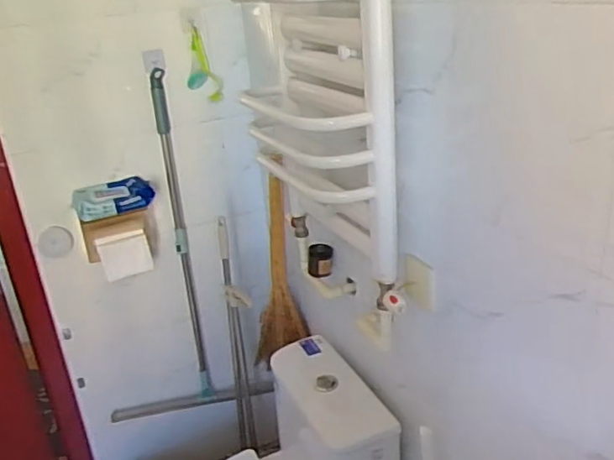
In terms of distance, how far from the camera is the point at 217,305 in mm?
1886

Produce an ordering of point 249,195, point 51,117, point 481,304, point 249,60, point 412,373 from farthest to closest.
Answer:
1. point 249,195
2. point 249,60
3. point 51,117
4. point 412,373
5. point 481,304

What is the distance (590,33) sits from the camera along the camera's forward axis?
0.627 m

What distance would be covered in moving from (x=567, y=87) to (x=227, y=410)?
5.454 ft

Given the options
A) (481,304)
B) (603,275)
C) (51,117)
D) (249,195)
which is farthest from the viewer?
(249,195)

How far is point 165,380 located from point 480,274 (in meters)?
1.250

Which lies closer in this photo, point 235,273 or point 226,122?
point 226,122

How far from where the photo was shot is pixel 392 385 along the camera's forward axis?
130.8cm

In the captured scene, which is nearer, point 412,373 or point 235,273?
point 412,373

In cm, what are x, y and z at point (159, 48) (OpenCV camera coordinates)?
(-38.5, -47.4, 153.6)

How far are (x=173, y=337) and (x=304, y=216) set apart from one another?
670 millimetres

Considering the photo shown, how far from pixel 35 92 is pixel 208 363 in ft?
3.179

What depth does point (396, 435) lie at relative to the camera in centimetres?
126.4

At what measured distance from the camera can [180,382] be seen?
1.873 m

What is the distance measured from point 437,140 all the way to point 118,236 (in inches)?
37.11

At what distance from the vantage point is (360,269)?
4.471ft

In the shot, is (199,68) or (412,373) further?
(199,68)

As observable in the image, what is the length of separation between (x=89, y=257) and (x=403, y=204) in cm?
90.8

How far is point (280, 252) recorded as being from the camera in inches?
66.66

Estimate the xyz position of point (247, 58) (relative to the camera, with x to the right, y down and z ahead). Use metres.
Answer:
(-0.168, -0.483, 1.657)

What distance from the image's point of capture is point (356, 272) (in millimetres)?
1381

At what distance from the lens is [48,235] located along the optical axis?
1488mm

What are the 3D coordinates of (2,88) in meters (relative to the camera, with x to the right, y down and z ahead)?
(-0.730, -0.339, 1.413)
